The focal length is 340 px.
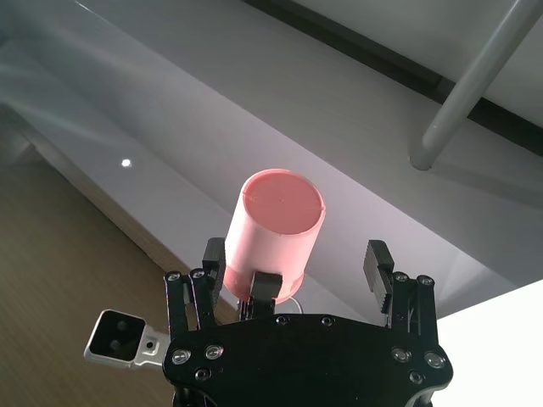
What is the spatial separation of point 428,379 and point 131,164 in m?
1.370

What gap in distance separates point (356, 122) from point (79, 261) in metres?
0.968

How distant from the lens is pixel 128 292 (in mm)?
1058

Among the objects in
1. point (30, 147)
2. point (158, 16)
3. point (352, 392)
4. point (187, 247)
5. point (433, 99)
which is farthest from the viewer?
point (30, 147)

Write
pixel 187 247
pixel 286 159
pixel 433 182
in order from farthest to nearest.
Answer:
pixel 187 247, pixel 286 159, pixel 433 182

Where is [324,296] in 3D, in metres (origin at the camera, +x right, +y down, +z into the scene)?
(0.161, 0.281, 1.056)

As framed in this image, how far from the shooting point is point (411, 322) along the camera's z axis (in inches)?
5.44

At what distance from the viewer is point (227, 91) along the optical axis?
2.621 ft

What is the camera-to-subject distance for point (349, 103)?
821 millimetres

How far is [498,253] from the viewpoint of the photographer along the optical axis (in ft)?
2.015

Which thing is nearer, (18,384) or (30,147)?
(18,384)

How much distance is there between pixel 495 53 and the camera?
1.660ft

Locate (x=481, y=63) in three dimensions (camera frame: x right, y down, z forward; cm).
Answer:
(33.1, -22.9, 52.6)

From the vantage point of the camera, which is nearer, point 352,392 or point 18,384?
point 352,392

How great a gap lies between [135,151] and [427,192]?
1.111 metres

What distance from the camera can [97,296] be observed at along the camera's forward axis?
40.38 inches

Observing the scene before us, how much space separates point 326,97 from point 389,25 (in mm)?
228

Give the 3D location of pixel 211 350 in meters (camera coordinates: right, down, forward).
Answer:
(-0.020, 0.047, 0.109)

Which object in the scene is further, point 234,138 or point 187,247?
point 187,247

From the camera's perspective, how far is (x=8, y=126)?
1450 millimetres

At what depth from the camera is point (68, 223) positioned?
3.890 feet

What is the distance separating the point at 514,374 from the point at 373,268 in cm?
33.4

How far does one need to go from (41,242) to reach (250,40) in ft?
3.090
